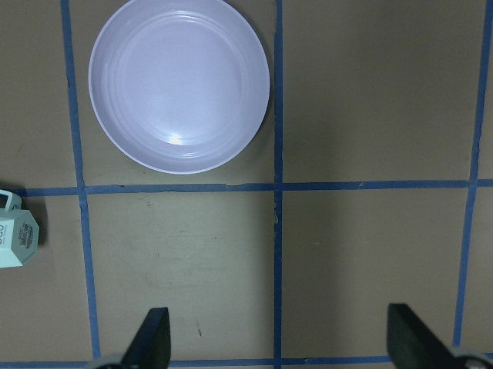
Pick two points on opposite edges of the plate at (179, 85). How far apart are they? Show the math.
Actual span ≈ 20.2 cm
Opposite edges: (88, 87), (269, 87)
Span in the image = 269 - 88 = 181 px
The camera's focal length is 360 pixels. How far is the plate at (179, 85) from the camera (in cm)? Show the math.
Distance = focal length * actual span / span in the image = 360 * 20.2 / 181 = 40.2 cm
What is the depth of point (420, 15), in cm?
41.0
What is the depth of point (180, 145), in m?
0.428
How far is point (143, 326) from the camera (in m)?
0.129
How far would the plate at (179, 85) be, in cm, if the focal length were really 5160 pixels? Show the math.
Distance = focal length * actual span / span in the image = 5160 * 20.2 / 181 = 575.9 cm
